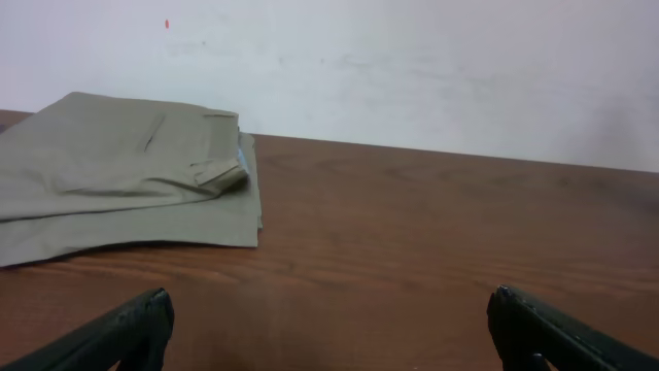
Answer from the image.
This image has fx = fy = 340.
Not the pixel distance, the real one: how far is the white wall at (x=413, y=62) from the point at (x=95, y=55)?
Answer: about 49.9 cm
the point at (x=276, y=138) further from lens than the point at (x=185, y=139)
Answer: yes
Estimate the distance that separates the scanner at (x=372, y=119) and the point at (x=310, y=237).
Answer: I'd need a view that shows the scanner, and this one doesn't.
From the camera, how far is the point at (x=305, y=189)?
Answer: about 46.8 cm
